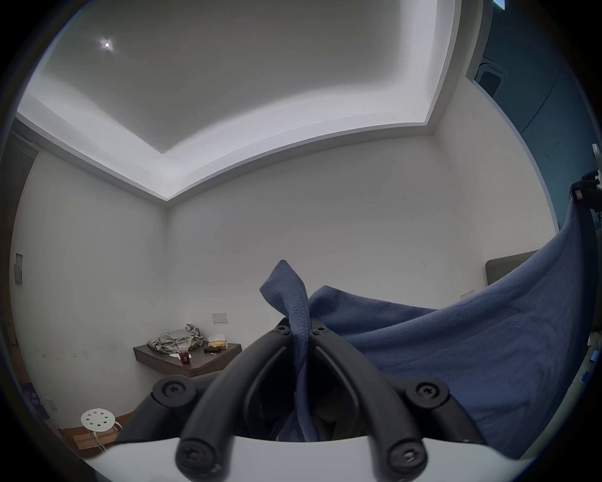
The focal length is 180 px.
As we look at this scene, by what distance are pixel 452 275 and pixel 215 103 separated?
8.015 ft

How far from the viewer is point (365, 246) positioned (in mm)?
1311

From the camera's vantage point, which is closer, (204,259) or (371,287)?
(371,287)

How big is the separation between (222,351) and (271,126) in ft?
6.818

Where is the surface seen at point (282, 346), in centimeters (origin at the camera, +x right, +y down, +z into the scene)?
(-0.9, 5.2, 7.9)

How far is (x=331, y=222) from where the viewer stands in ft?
4.609

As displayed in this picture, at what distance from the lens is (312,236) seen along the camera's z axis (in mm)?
1417

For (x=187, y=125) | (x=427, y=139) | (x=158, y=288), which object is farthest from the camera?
(x=158, y=288)

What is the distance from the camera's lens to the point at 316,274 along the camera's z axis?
135.4 cm

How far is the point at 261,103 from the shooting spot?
1232mm

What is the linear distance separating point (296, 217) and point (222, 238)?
2.451ft

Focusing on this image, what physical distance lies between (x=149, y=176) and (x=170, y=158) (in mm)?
399

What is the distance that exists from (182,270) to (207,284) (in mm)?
414

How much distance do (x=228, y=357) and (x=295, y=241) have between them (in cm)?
110.9

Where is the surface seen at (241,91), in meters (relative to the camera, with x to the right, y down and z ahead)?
(-0.488, -1.230, 1.067)

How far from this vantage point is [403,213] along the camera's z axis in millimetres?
1287

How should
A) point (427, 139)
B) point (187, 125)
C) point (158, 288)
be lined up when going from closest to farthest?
point (187, 125) → point (427, 139) → point (158, 288)

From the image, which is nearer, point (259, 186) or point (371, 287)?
point (371, 287)

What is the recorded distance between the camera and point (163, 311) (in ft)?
4.864

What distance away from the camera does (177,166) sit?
1.636 meters

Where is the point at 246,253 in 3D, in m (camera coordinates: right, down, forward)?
(-0.481, 0.101, 1.516)

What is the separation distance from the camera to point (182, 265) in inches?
65.68
